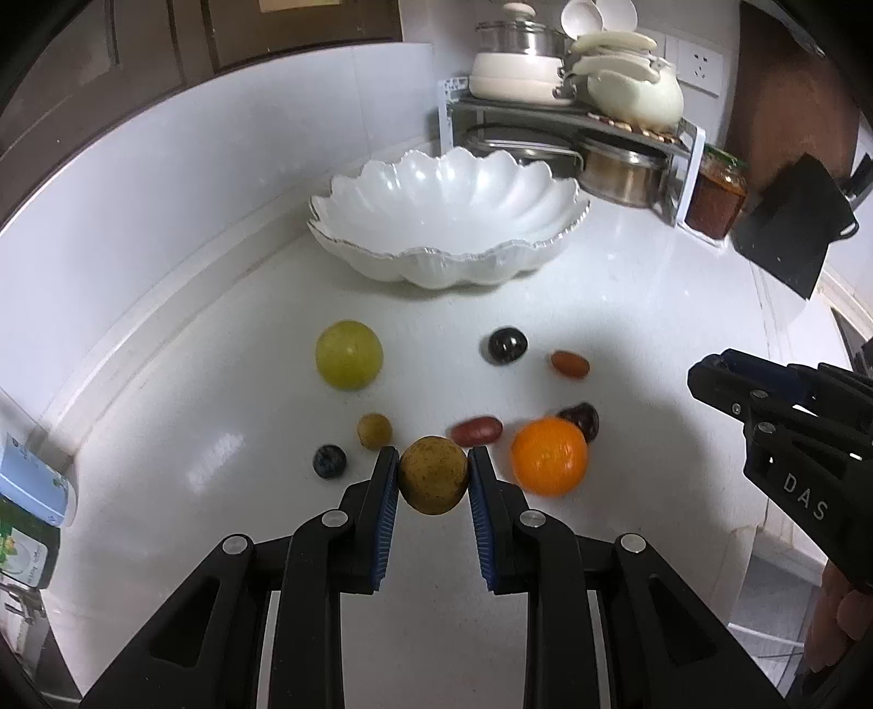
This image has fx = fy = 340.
(1) how wide would u say the green-yellow fruit at pixel (347, 348) is
a) 1.8 in
b) 2.9 in
c) 4.6 in
Solution: a) 1.8 in
(2) Compute the depth of the green-yellow fruit at pixel (347, 348) in camera coordinates.
a) 20.4 in
b) 13.1 in
c) 32.0 in
d) 8.4 in
Solution: d) 8.4 in
(3) what depth is the blueberry at pixel (328, 461) at
a) 5.0 in
b) 7.5 in
Solution: b) 7.5 in
